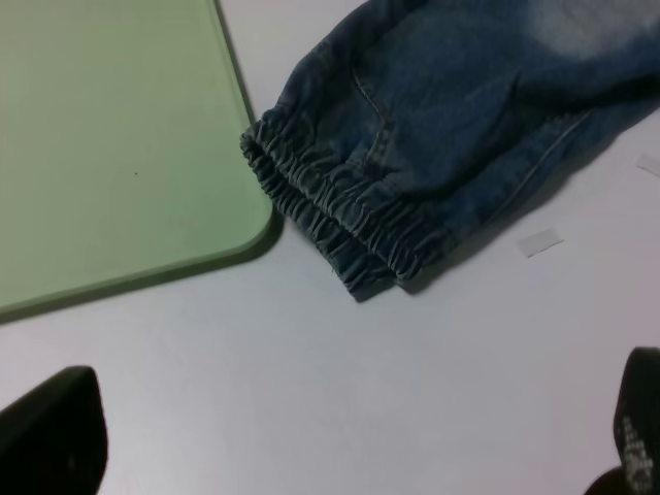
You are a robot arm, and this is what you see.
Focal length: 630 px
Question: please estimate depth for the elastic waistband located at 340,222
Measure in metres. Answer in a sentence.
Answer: The depth of the elastic waistband located at 340,222 is 0.364 m.

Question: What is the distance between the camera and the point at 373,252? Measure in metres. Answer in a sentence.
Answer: The point at 373,252 sits 0.367 m from the camera.

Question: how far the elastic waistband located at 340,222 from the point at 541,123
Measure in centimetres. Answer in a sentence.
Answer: The elastic waistband located at 340,222 and the point at 541,123 are 16.8 cm apart.

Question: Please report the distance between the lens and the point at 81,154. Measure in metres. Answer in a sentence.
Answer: From the viewpoint of this photo, the point at 81,154 is 0.437 m away.

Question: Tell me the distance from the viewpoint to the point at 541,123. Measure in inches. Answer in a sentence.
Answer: From where the picture was taken, the point at 541,123 is about 16.9 in away.

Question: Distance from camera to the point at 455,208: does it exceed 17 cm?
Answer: yes

